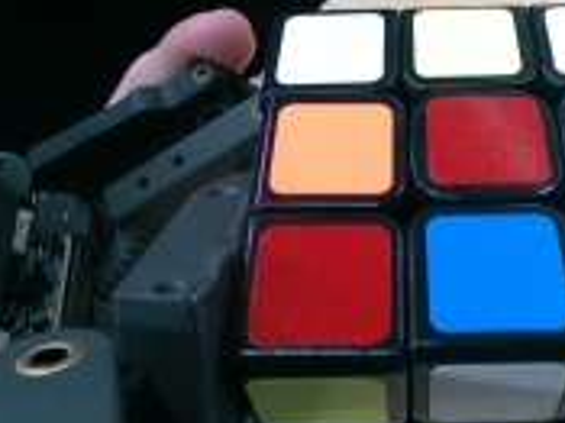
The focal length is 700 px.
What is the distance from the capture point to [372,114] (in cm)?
9.2

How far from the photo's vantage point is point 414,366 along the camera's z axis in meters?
0.074

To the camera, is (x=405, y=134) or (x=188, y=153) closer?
(x=405, y=134)

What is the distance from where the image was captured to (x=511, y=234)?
0.260 feet

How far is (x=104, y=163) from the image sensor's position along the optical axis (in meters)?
0.181

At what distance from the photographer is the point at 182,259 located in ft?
0.255

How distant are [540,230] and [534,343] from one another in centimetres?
1.4

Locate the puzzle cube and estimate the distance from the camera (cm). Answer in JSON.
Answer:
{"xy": [482, 276], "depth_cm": 7.7}

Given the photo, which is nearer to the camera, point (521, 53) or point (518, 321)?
point (518, 321)

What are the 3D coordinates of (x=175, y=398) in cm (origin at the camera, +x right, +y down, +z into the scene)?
(-1.0, 1.8, 7.3)

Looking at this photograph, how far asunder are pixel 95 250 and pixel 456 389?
0.375 ft

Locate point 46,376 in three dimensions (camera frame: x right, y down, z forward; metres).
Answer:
(-0.020, 0.014, 0.067)

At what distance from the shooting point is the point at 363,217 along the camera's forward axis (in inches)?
3.29

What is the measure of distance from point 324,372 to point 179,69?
12.1 centimetres

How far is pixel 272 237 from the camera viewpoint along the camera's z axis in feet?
0.276

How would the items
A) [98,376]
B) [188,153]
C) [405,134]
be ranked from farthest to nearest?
[188,153] > [405,134] > [98,376]

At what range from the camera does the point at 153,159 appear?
0.178m

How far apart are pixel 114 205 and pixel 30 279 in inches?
0.94
